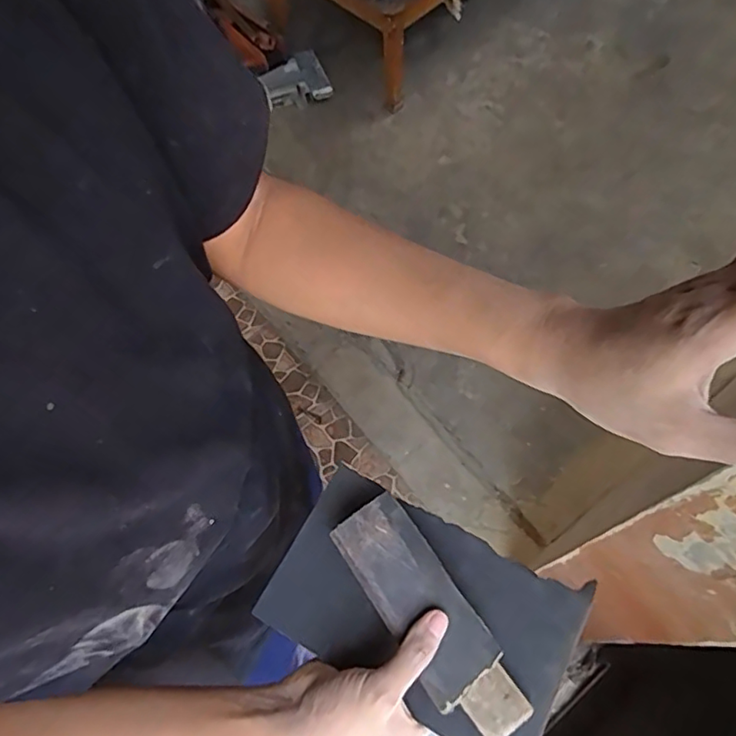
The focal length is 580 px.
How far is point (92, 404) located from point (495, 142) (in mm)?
1736

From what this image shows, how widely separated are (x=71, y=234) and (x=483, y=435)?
1241 millimetres

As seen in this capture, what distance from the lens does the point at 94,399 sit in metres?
0.284

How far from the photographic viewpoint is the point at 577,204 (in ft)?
5.695

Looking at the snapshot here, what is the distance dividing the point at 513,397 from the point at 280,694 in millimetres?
1120

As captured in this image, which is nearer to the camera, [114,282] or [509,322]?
[114,282]

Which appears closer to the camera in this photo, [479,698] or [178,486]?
[178,486]

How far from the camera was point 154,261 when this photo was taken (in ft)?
0.977

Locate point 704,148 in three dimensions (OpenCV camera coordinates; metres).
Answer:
(1.049, -0.687, 1.815)

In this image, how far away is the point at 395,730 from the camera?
0.405m

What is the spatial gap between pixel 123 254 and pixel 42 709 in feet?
0.982

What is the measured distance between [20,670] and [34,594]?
0.225ft

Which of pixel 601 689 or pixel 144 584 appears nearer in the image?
pixel 144 584

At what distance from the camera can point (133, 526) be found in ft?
1.048

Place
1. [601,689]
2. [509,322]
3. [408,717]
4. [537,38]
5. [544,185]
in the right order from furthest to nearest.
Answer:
1. [537,38]
2. [544,185]
3. [601,689]
4. [408,717]
5. [509,322]

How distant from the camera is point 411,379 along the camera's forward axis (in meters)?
1.466

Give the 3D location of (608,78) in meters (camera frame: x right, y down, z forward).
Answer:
(0.766, -0.922, 1.850)

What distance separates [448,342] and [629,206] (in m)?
1.674

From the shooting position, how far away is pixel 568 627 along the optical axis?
43.0 centimetres

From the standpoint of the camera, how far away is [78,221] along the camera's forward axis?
247 millimetres

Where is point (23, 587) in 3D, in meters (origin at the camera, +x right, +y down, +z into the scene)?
(-0.156, 0.099, 0.260)

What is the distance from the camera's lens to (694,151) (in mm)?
1814

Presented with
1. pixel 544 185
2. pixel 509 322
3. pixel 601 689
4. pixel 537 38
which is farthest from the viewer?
pixel 537 38
